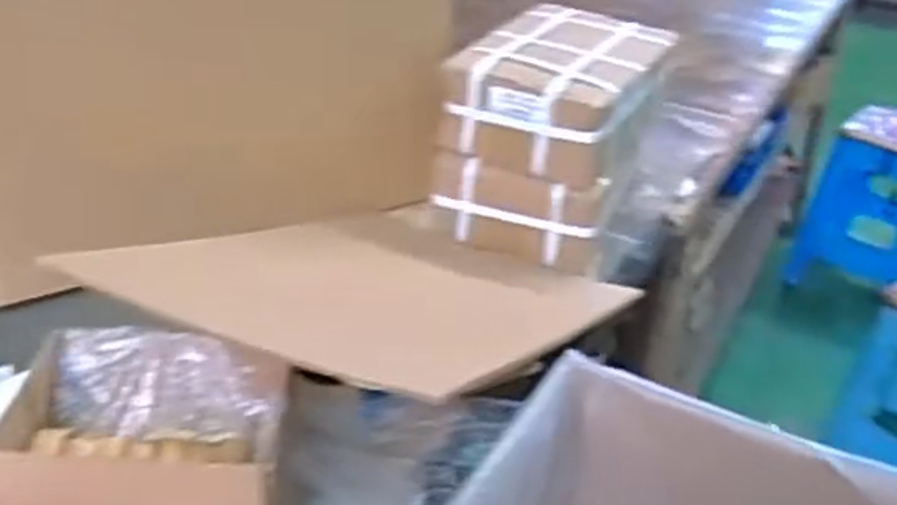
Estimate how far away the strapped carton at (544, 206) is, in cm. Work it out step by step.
Edges: (429, 196), (625, 212)
True size ≈ 26.5 cm
Size in pixels = √((625 − 429)² + (212 − 196)²) = 197 px
Focal length ≈ 980 px
Distance = focal length × true size ÷ size in pixels = 980 × 26.5 ÷ 197 = 131.8 cm
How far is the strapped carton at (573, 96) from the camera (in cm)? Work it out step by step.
Edges: (446, 61), (645, 111)
True size ≈ 26.5 cm
Size in pixels = √((645 − 446)² + (111 − 61)²) = 205 px
Distance = focal length × true size ÷ size in pixels = 980 × 26.5 ÷ 205 = 126.7 cm
